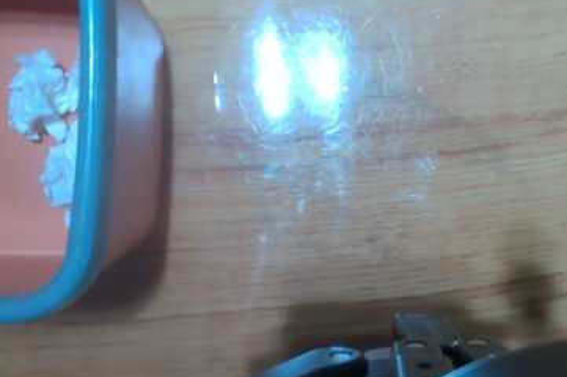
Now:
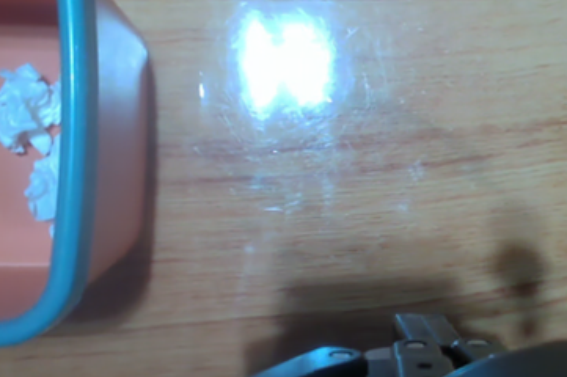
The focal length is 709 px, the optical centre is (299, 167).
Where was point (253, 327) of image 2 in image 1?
[268, 318]
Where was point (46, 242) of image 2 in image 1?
[61, 228]
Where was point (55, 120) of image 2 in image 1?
[71, 106]
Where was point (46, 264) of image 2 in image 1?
[61, 250]
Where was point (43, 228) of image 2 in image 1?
[58, 213]
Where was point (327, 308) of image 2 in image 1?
[343, 299]
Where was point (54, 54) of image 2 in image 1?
[71, 39]
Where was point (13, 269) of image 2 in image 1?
[27, 257]
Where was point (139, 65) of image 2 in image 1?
[155, 53]
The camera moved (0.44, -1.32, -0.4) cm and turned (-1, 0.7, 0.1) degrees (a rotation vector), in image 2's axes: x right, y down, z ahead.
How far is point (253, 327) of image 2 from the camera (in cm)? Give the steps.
In image 1: (268, 318)
Lens distortion: small
Corrected for the turn = (268, 318) rotated by (1, -0.7, -0.1) degrees = (260, 305)
Disparity in y = 305 - 327 = -22 px
Pixels from centre = 305 - 167 = 138 px
Depth = (focal length · move down - pixels from centre · move ahead) / disparity = (709 · (-1.32) - 138 · (-0.4)) / (-22) = (-935.88 - (-55.2)) / (-22) = -880.68 / (-22) = 40.0 cm
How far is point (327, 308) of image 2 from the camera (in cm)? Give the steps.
In image 1: (343, 299)
Lens distortion: small
Corrected for the turn = (343, 299) rotated by (1, -0.7, -0.1) degrees = (334, 286)
Disparity in y = 286 - 308 = -22 px
Pixels from centre = 286 - 167 = 119 px
Depth = (focal length · move down - pixels from centre · move ahead) / disparity = (709 · (-1.32) - 119 · (-0.4)) / (-22) = (-935.88 - (-47.6)) / (-22) = -888.28 / (-22) = 40.4 cm
